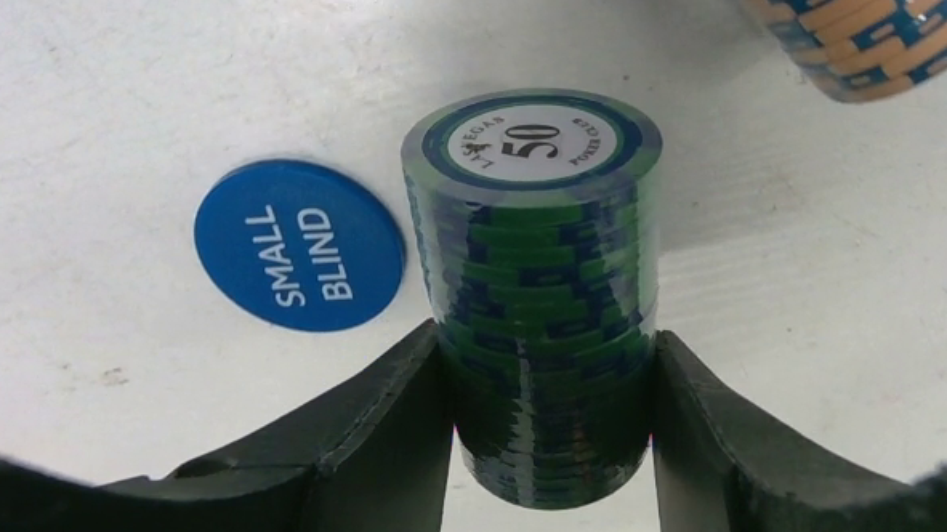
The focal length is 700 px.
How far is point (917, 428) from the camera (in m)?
0.214
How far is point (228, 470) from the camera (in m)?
0.070
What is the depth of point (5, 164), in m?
0.154
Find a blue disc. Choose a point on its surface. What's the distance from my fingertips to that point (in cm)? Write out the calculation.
Where the fingertips would meet: at (553, 340), depth: about 14.9 cm
Blue disc: at (300, 252), depth: about 16.6 cm
Forward = object depth - fingertip depth = 16.6 - 14.9 = 1.7 cm
Right of the fingertips: about -6.2 cm
Down from the fingertips: about -1.9 cm
Total distance = sqrt(forward^2 + right^2 + down^2) = sqrt(1.7^2 + (-6.2)^2 + (-1.9)^2) = 6.7 cm
